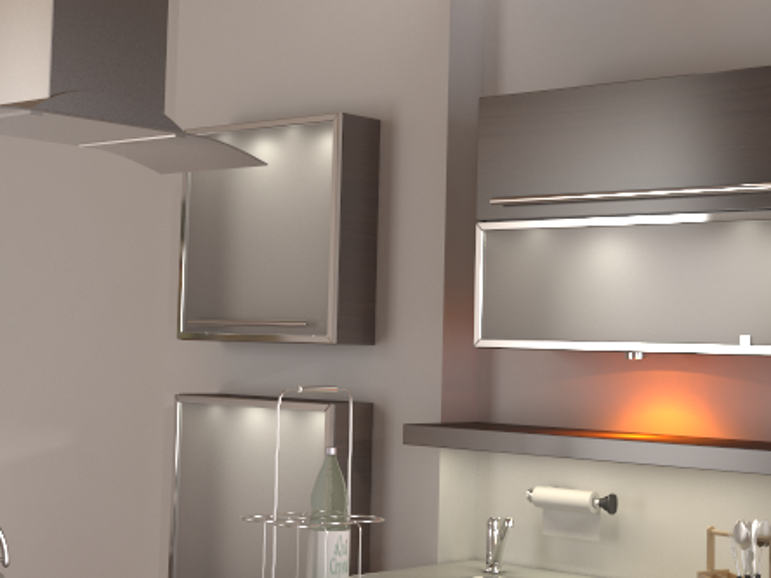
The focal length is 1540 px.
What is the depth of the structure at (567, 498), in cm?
372.1
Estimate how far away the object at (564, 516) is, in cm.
371.0
